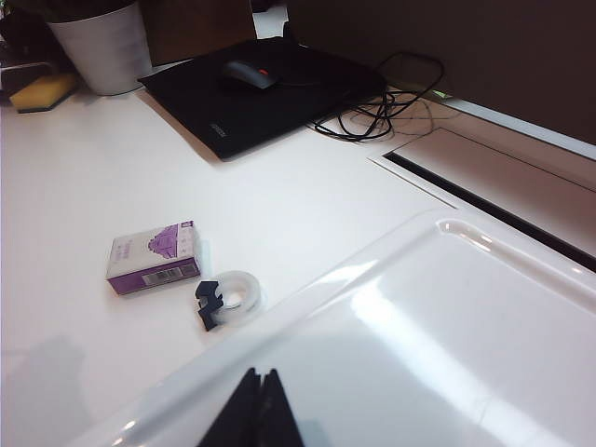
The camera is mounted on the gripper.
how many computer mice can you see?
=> There is one computer mouse.
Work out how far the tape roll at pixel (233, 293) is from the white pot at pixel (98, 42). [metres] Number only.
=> 0.601
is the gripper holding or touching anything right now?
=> It doesn't look like the gripper is holding anything.
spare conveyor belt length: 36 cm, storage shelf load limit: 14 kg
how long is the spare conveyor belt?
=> The spare conveyor belt is 36 cm long.
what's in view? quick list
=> Small purple and white box, tape roll, computer mouse, black mat, black cable, white pot, yellow sponge, white tray
